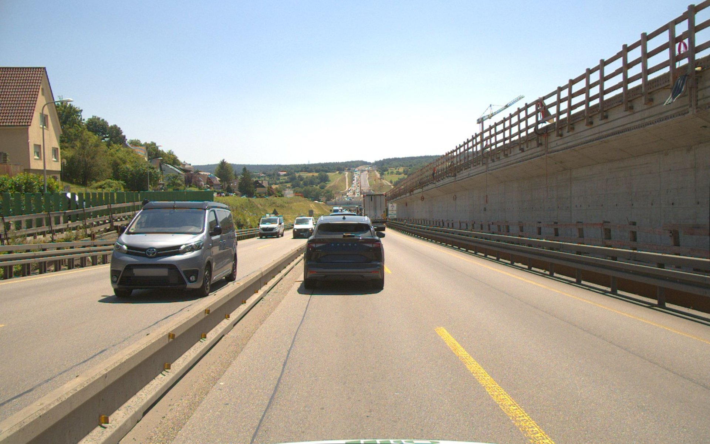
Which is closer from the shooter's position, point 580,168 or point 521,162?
point 580,168

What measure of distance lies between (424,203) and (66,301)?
61278mm

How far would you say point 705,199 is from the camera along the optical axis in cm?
1550

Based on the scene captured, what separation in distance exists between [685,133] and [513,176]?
16175mm

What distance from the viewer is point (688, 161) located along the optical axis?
639 inches

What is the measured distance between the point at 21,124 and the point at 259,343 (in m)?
50.7

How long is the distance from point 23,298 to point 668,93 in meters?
15.7

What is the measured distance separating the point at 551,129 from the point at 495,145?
318 inches

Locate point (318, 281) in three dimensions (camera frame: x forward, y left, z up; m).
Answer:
(12.70, 0.90, -1.27)

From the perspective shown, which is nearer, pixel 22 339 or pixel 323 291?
pixel 22 339

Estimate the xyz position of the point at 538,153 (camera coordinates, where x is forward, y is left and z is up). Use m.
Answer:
(25.18, -7.48, 2.61)

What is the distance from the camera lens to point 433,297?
12.0 metres

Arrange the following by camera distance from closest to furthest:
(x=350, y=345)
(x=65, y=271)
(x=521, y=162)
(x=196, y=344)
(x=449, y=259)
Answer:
(x=196, y=344)
(x=350, y=345)
(x=65, y=271)
(x=449, y=259)
(x=521, y=162)

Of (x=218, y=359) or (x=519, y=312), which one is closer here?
(x=218, y=359)

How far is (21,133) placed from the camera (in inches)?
1955

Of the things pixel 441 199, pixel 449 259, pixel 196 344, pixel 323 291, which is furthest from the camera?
pixel 441 199

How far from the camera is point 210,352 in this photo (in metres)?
6.96

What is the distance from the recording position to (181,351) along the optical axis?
19.7 ft

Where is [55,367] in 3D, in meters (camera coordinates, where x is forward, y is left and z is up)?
(6.42, 3.28, -1.52)

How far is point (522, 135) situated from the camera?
1076 inches

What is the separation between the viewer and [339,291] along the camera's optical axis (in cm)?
1284

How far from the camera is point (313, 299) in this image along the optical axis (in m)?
11.9

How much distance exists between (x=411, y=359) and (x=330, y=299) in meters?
5.09
